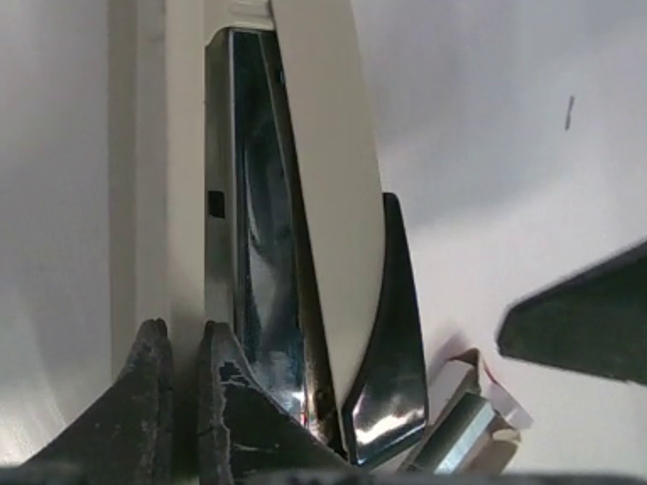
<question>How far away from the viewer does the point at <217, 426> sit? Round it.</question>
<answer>9 cm</answer>
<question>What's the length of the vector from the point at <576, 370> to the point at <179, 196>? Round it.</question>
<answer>12 cm</answer>
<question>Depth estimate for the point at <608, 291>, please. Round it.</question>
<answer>19 cm</answer>
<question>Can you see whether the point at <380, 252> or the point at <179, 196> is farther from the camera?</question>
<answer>the point at <380, 252></answer>
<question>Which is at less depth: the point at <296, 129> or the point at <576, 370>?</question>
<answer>the point at <296, 129></answer>
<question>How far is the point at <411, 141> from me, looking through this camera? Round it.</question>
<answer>22 cm</answer>
